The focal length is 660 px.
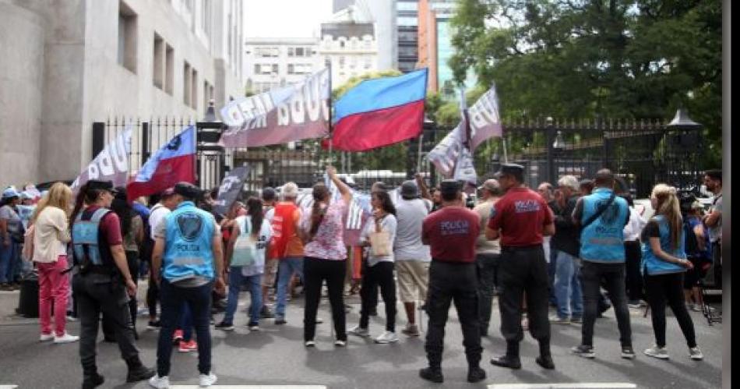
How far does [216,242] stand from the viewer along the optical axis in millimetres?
5844

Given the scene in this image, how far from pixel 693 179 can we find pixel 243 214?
10.3 metres

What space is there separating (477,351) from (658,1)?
22622 mm

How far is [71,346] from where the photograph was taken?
7.23 metres

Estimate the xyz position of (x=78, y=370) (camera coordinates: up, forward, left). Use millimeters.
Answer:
(-1657, 6258, 2746)

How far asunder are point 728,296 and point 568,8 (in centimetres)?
2579

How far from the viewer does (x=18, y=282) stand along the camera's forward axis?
12102mm

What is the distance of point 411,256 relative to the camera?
7855 millimetres

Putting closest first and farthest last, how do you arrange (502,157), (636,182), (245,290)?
(245,290) < (636,182) < (502,157)

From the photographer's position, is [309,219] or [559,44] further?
[559,44]

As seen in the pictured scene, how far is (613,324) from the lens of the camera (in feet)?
28.2

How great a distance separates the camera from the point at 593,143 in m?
16.5

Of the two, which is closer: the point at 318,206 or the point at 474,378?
the point at 474,378

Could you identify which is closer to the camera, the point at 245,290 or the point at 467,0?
the point at 245,290

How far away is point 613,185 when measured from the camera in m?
7.20

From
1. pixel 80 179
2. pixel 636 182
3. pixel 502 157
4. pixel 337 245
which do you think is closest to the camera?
pixel 337 245

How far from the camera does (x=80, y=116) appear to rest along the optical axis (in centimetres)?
1600

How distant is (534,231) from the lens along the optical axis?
6273mm

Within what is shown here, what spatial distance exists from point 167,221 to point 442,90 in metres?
56.4

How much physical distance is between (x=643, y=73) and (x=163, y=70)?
57.0 ft

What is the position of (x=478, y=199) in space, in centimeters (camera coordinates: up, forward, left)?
(-11, 1280, -209)

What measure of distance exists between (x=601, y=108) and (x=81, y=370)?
2182 centimetres

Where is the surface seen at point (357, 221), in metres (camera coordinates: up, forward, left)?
(-0.32, 7.69, 0.14)
